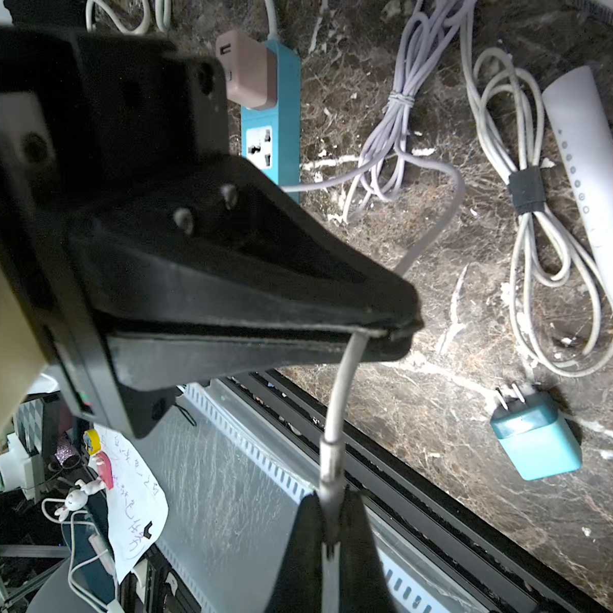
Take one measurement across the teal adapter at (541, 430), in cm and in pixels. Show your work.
Physical span ~ 4.4 cm
Endpoints: (505, 452), (564, 417)
Span in the image = sqrt((564 - 505)**2 + (452 - 417)**2) = 69 px
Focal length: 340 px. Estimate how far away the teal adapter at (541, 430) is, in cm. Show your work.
Depth = focal length * physical span / span in the image = 340 * 4.4 / 69 = 21.7 cm
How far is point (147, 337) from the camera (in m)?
0.088
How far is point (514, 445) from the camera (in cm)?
24.0
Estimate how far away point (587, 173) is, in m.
0.198
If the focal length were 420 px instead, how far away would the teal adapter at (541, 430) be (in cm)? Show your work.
Depth = focal length * physical span / span in the image = 420 * 4.4 / 69 = 26.8 cm
